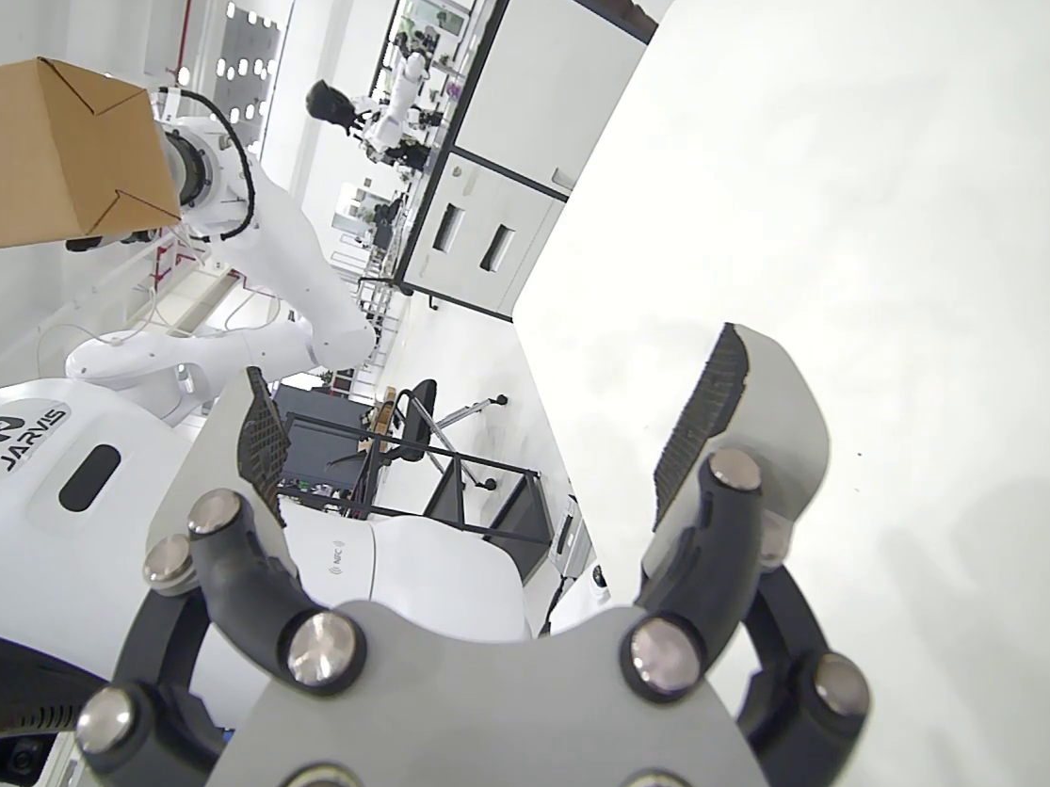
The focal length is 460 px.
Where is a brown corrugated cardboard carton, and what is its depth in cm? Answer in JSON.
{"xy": [34, 152], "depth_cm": 19.5}
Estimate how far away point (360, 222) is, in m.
5.729
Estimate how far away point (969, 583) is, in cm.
19.9
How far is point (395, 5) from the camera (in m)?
5.444
